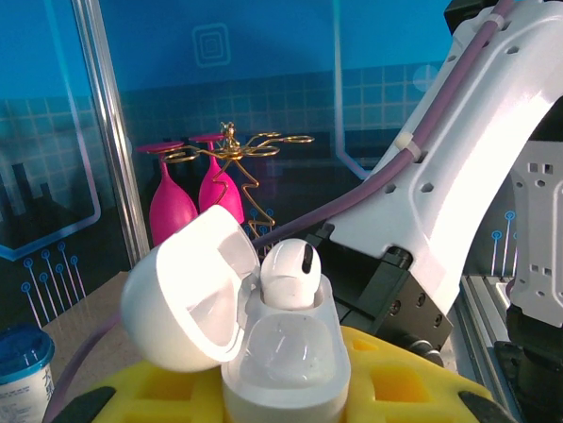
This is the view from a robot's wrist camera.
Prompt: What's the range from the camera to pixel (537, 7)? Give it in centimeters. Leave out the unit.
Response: 20.1

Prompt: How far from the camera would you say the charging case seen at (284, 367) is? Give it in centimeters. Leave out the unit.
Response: 5.7

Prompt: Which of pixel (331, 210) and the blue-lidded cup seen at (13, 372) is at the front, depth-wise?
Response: pixel (331, 210)

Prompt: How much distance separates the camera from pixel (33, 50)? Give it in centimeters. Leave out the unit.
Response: 65.0

